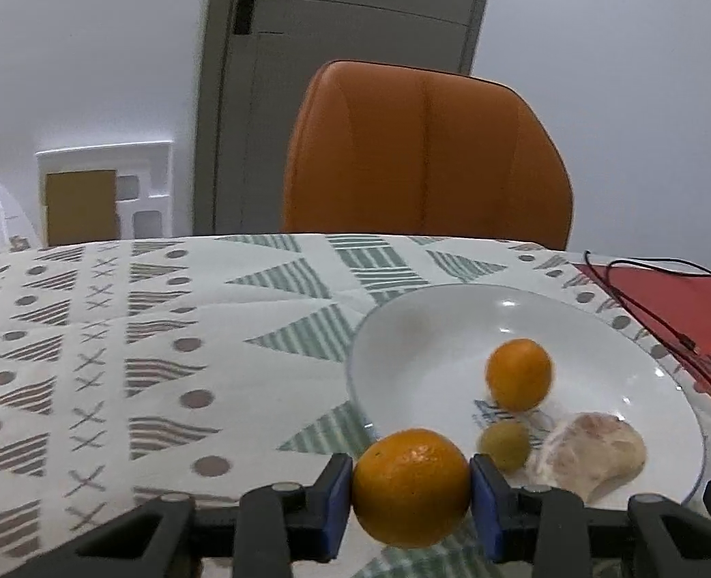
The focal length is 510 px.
**What's the range from the camera to the peeled pomelo segment @ column 590, row 453? (Unit: mm)**
about 232 mm

**What's the range from the camera to the point at column 9, row 465? (Unit: mm)**
about 196 mm

**What's the range from the camera to the orange chair @ column 426, row 156? (Unit: mm)**
about 741 mm

**What's the range from the camera to the small green fruit @ column 505, row 446? (Unit: mm)**
about 229 mm

**What's the range from the camera to the white plate @ column 419, row 327? (Unit: mm)**
about 306 mm

